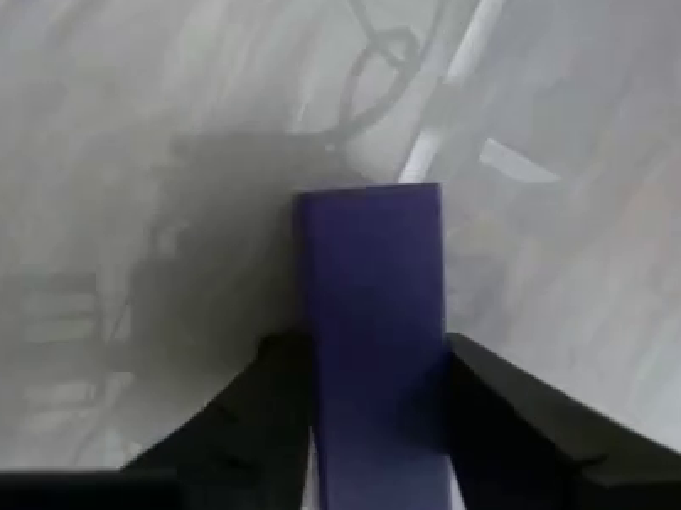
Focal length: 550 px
Question: what's the gap in depth from the spot at pixel <349, 286> to the spot at pixel <528, 140>
Answer: 21 mm

Question: Give the pixel coordinates of a purple block.
Answer: <371, 305>

